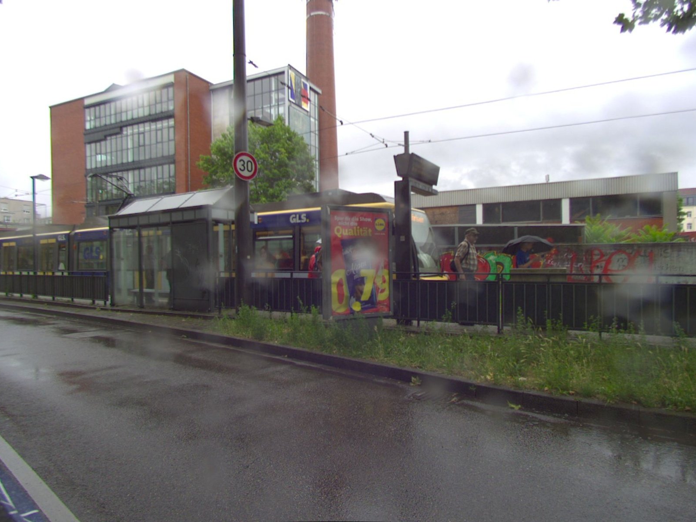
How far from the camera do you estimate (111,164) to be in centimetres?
4173

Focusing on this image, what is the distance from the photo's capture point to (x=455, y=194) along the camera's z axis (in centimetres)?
2350

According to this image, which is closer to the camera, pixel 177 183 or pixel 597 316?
pixel 597 316

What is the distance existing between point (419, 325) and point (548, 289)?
2.18 m

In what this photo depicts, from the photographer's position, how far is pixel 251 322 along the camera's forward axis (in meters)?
7.96

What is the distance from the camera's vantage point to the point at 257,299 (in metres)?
9.67

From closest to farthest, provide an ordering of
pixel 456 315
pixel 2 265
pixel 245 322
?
pixel 456 315 < pixel 245 322 < pixel 2 265

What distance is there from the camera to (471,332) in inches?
287

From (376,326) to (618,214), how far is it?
734 inches

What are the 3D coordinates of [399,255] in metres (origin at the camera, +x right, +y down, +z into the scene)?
(0.95, -0.10, 8.08)

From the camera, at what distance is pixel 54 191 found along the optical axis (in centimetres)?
4511

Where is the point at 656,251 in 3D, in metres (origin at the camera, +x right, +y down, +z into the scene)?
(10.78, -0.33, 15.44)

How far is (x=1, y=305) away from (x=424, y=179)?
53.5ft

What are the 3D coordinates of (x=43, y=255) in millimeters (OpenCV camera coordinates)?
(-14368, -269, 20148)

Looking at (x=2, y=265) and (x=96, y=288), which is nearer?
(x=96, y=288)

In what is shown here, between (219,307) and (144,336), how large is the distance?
171cm

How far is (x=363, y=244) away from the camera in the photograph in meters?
7.43

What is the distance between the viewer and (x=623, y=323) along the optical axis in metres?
6.38

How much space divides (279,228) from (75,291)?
7103mm

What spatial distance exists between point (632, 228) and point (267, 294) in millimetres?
18498

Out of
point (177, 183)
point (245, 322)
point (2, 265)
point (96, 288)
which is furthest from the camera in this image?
point (177, 183)

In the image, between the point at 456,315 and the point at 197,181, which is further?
the point at 197,181

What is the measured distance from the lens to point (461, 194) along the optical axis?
23462mm
